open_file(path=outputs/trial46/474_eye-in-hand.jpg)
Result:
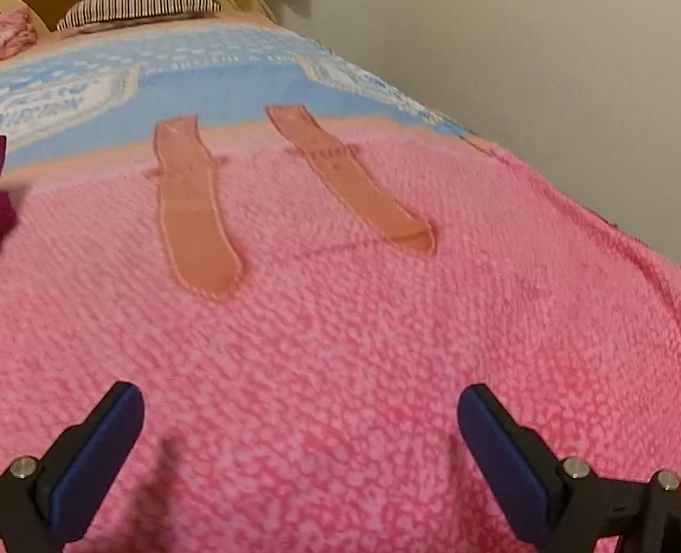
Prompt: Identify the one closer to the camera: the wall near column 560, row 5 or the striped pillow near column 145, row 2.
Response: the wall

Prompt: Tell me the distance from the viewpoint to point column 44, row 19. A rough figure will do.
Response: approximately 100 centimetres

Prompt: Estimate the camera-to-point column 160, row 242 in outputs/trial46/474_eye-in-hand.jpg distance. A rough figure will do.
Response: approximately 20 centimetres

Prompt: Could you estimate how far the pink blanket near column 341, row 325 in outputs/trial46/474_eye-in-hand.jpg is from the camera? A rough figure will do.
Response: approximately 18 centimetres

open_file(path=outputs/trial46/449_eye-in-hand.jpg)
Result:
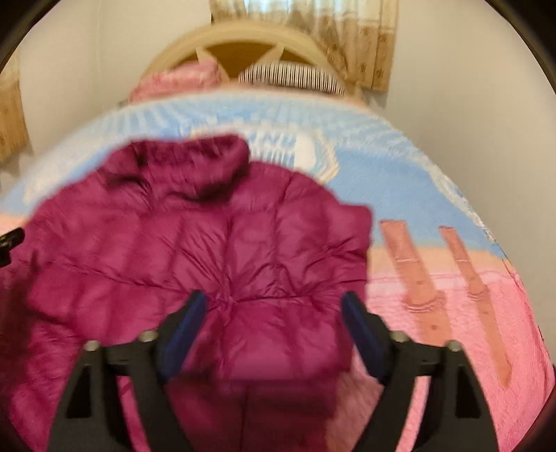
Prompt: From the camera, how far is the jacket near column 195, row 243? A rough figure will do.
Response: approximately 17 centimetres

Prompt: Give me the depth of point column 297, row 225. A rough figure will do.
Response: approximately 19 centimetres

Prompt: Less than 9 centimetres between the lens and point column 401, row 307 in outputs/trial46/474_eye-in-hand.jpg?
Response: no

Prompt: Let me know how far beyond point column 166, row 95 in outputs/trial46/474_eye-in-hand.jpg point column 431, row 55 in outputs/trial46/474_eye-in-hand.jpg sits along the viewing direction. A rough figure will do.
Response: approximately 101 centimetres

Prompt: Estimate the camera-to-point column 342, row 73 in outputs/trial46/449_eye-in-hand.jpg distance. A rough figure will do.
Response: approximately 111 centimetres

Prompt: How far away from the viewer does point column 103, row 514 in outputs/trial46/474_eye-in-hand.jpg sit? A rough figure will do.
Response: approximately 9 centimetres

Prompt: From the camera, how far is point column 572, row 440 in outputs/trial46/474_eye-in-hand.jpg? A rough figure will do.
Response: approximately 14 centimetres

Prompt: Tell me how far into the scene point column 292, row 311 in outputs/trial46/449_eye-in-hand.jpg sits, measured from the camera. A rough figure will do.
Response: approximately 14 centimetres

